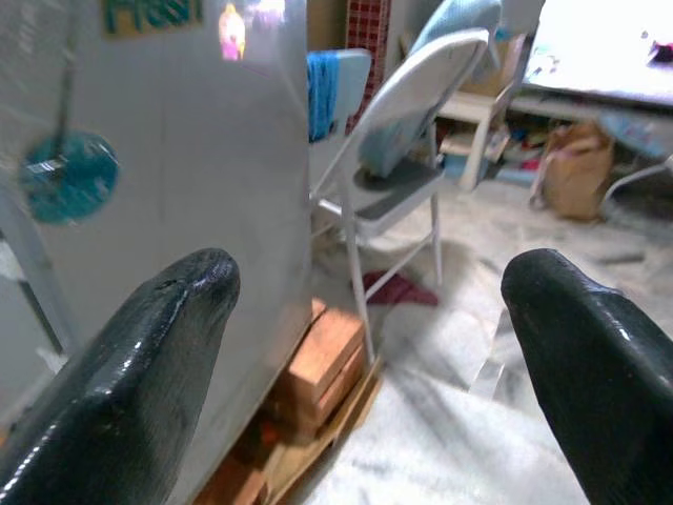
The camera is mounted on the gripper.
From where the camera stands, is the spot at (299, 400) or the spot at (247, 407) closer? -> The spot at (247, 407)
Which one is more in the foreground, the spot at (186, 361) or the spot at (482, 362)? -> The spot at (186, 361)
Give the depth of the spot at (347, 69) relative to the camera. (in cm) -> About 117.2 cm
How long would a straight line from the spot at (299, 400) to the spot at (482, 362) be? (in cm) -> About 52.0 cm
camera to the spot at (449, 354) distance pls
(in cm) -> About 112.6 cm
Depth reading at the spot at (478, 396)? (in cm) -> About 102.1 cm
